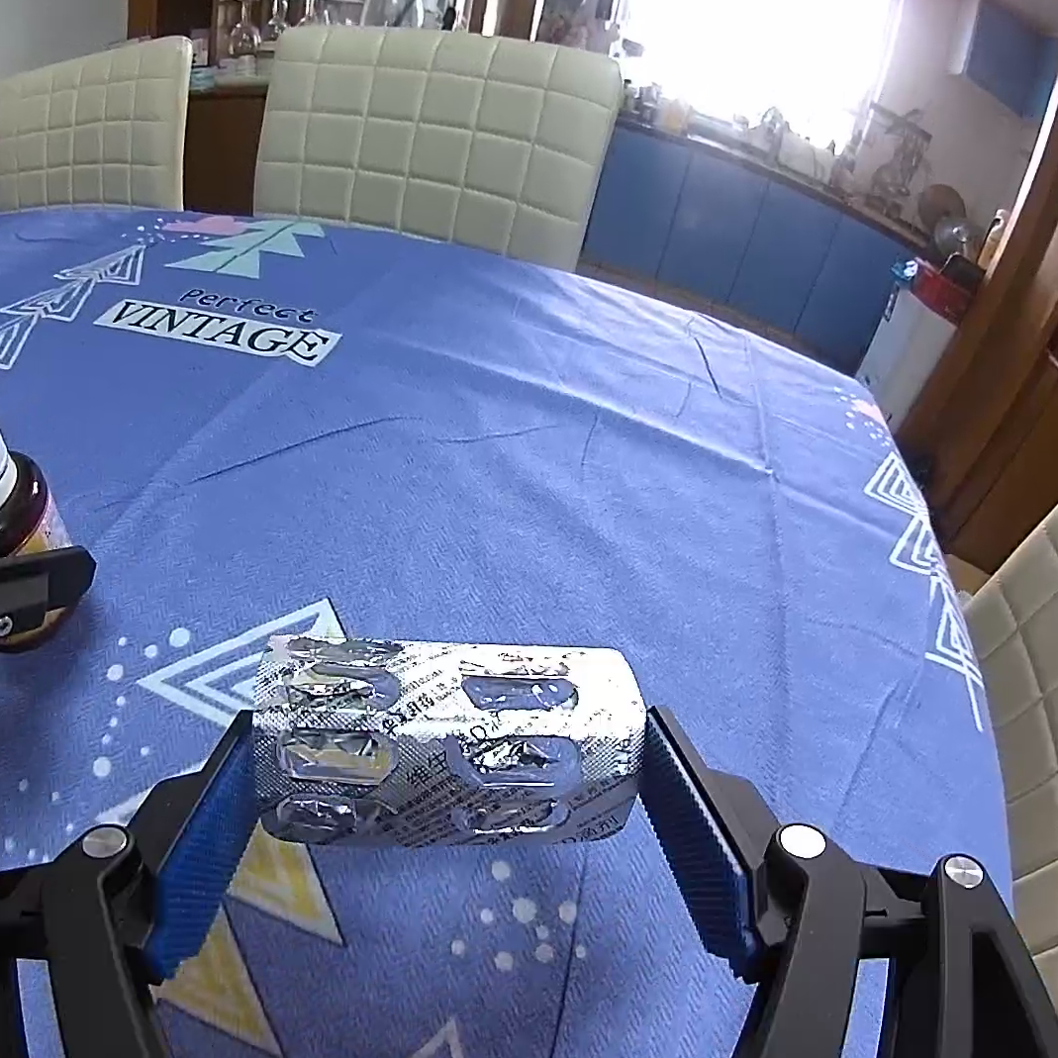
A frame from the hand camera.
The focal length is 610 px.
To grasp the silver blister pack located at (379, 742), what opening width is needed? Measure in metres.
It measures about 0.040 metres.
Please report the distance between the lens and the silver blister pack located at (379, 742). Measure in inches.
Roughly 4.1 inches.
